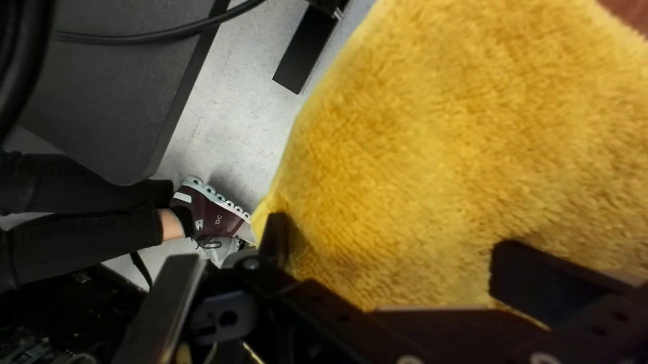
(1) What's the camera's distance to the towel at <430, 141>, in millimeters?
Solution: 128 mm
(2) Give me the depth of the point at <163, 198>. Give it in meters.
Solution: 0.867 m
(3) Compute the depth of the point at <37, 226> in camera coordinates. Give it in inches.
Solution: 26.8 in
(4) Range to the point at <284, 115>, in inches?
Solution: 35.2 in
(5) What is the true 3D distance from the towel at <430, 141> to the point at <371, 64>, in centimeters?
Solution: 3.3 cm
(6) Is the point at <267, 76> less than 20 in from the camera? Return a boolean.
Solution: False
